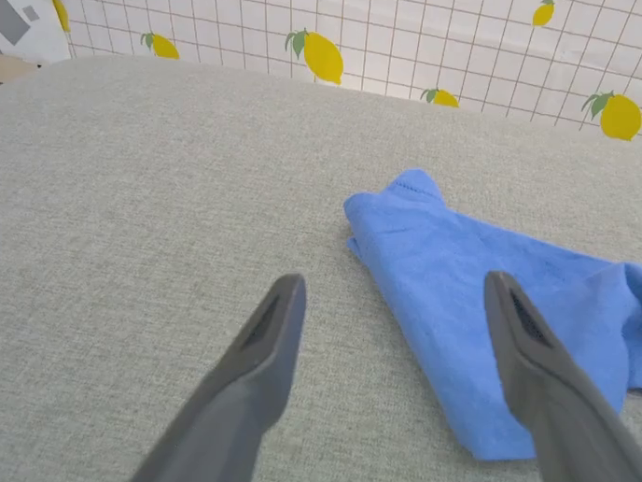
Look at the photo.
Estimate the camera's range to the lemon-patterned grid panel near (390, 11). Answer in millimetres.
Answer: The camera is 832 millimetres from the lemon-patterned grid panel near (390, 11).
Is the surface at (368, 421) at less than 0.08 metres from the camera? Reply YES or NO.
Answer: NO
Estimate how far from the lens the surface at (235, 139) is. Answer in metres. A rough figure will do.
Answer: About 0.33 metres.
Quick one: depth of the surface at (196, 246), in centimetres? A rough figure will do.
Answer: The depth is 24 centimetres.
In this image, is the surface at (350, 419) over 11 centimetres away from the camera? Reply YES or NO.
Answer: YES
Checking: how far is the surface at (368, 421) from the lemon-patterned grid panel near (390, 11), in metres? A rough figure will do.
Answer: approx 0.83 metres
